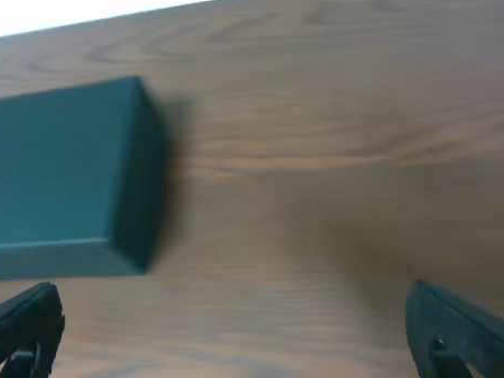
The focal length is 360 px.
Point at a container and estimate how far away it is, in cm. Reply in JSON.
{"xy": [45, 181], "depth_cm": 30.9}
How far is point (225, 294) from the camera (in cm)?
30.8
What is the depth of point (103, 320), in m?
0.316
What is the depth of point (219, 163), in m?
0.387
